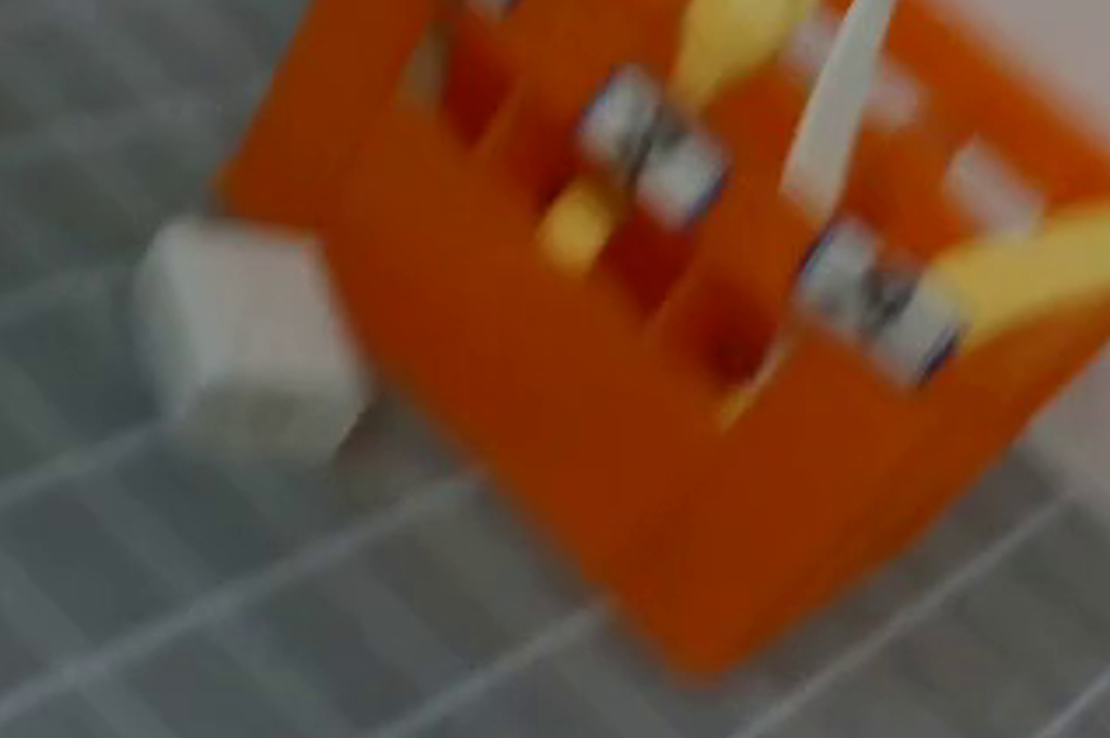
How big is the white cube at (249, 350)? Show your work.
Physical span ≈ 6.4 cm
Edge pixels: (203, 222), (287, 456)
Apparent span = √((287 − 203)² + (456 − 222)²) = 249 px
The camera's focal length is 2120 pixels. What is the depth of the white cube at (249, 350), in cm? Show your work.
Distance from the camera = focal length × physical span ÷ apparent span = 2120 × 6.4 ÷ 249 = 54.5 cm
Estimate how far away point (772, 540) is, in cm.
51.7
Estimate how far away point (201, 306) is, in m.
0.515
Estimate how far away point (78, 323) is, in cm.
52.9
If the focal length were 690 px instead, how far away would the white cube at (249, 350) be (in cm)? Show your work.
Distance from the camera = focal length × physical span ÷ apparent span = 690 × 6.4 ÷ 249 = 17.7 cm
